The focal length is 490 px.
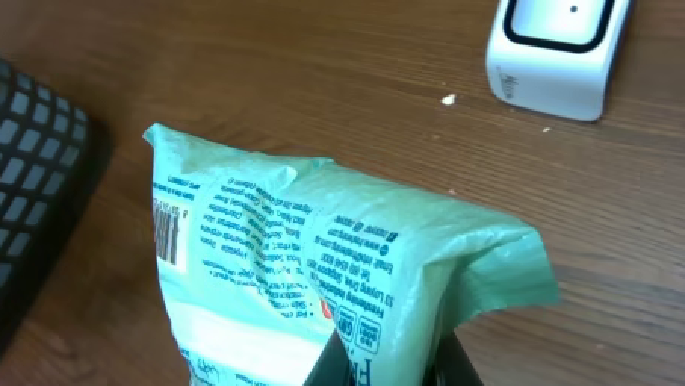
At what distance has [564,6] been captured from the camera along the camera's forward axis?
1.050ft

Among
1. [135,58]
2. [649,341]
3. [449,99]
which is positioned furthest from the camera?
[135,58]

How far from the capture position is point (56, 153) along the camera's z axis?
55.6 centimetres

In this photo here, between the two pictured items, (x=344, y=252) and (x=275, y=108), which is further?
(x=275, y=108)

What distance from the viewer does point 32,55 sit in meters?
0.793

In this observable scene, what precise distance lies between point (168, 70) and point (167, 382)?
36.1cm

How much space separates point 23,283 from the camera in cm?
58.8

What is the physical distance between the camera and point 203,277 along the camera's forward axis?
0.119m

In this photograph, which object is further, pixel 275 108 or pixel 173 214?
pixel 275 108

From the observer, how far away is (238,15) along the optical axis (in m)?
0.595

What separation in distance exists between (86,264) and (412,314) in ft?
1.931

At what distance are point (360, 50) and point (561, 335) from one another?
0.319 m

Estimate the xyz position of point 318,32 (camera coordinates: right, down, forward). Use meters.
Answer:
(-0.025, -0.172, 0.525)

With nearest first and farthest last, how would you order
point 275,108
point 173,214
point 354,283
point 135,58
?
point 354,283 < point 173,214 < point 275,108 < point 135,58

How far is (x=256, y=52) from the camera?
0.561 m

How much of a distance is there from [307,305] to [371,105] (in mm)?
380

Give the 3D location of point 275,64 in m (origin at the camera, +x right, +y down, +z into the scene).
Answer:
(-0.071, -0.141, 0.540)

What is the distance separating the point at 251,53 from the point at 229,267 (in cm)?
49.0

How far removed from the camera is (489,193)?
38.3 centimetres

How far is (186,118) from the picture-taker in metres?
0.581

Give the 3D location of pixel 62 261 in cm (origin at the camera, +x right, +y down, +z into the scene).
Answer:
(-32.1, 7.8, 60.5)

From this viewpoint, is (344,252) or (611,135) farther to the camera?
(611,135)

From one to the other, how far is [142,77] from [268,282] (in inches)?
24.01
